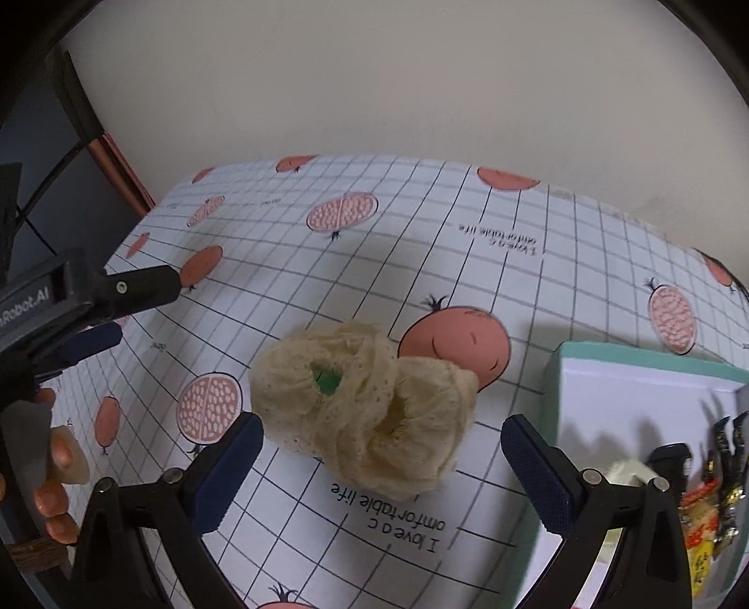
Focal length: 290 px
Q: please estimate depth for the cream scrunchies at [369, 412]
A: 4.8 inches
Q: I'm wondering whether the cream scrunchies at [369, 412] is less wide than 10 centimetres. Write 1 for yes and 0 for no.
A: 1
